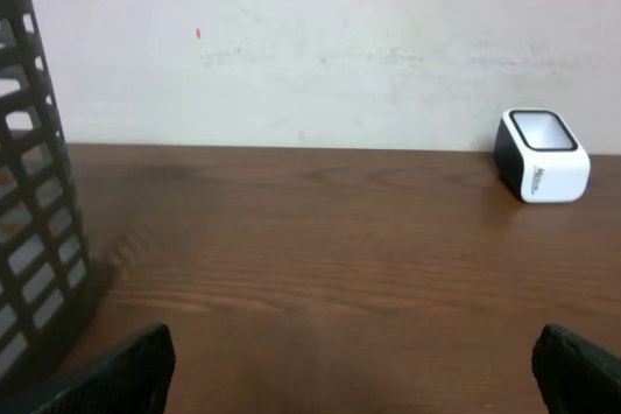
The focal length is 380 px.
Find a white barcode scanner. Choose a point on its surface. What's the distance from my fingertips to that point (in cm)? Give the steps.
Where the fingertips would meet: pixel (348, 344), depth ≈ 9.5 cm
White barcode scanner: pixel (542, 161), depth ≈ 45.2 cm
Ahead = object depth − fingertip depth = 45.2 − 9.5 = 35.7 cm
Right of the fingertips ≈ 22.9 cm
Down from the fingertips ≈ -9.3 cm
Distance = √(ahead² + right² + down²) = √(35.7² + 22.9² + (-9.3)²) = 43.4 cm
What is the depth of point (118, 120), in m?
0.567
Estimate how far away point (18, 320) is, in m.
0.225
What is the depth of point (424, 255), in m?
0.387
